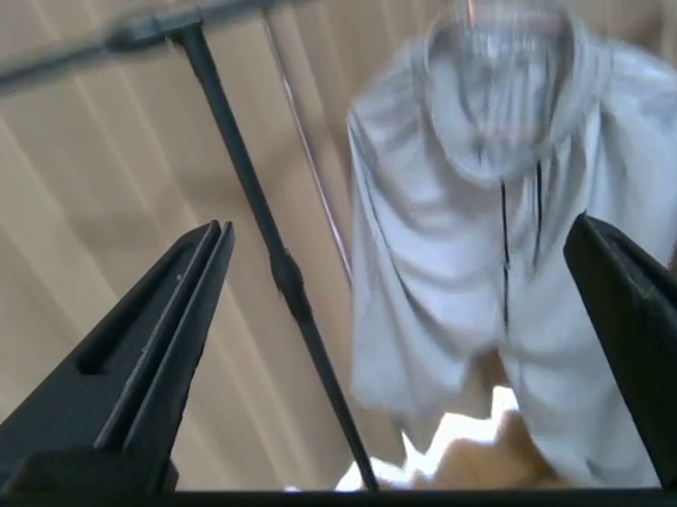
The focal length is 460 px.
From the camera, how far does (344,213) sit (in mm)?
896

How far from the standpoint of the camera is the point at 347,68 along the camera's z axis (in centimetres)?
77.8

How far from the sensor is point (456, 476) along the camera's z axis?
3.790 ft

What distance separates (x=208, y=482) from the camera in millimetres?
1027

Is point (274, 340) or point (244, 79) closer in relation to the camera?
point (244, 79)

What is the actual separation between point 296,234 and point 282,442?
50.6 cm

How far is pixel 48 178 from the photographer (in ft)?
2.269

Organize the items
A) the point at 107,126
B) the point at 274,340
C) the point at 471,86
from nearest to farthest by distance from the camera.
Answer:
the point at 471,86, the point at 107,126, the point at 274,340

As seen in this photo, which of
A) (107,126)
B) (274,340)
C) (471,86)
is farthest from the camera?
(274,340)

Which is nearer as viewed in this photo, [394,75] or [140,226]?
[394,75]

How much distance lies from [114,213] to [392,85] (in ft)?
1.550

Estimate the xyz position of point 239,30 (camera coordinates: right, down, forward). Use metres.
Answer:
(-0.153, -0.346, 0.714)

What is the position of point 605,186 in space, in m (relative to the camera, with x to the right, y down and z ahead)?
(0.348, -0.088, 0.574)

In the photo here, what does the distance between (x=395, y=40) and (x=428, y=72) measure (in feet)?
0.921

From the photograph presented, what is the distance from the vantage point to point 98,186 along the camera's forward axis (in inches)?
28.17

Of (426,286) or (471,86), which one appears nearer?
(471,86)

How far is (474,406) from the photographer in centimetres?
120.8

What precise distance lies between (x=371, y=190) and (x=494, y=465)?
2.794 ft

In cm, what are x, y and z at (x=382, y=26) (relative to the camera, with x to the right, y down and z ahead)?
(7.6, -38.6, 76.7)

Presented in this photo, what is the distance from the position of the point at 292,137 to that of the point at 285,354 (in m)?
0.439

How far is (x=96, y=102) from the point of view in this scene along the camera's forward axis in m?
0.670

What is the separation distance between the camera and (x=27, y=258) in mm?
721

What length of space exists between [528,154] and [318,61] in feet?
1.277
